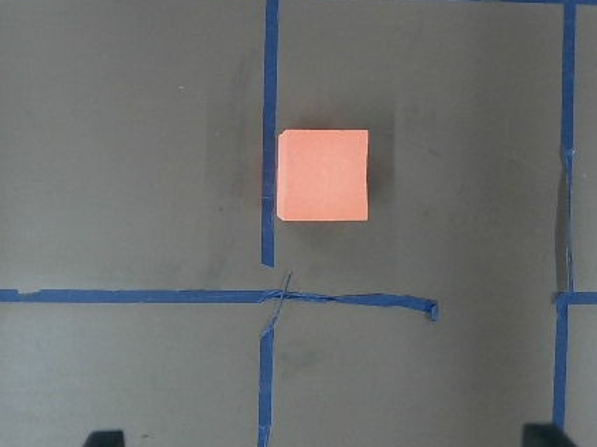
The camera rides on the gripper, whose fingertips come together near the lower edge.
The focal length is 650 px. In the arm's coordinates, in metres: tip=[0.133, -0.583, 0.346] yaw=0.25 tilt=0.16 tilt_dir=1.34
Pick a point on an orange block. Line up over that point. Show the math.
Orange block: at (322, 164)
Going straight down, the gripper lands at: (259, 299)
Gap right in the picture ≈ 0.043 m
Gap up in the picture ≈ 0.098 m
Picture right, in the arm's axes = (cos(yaw), sin(yaw)) = (cos(0.25), sin(0.25)) = (0.969, 0.247)
Picture up, in the arm's axes = (-sin(yaw), cos(yaw)) = (-0.247, 0.969)
Move = gap right × picture right + gap up × picture up = 0.043 × (0.969, 0.247) + 0.098 × (-0.247, 0.969) = (0.017, 0.106) m
New position = tip + move = (0.133, -0.583) + (0.017, 0.106) = (0.150, -0.477) m
Distance to move = √(0.017² + 0.106²) = 0.107 m
Lined up before the move (within 0.02 m)? 0.107 ≥ 0.02, so no
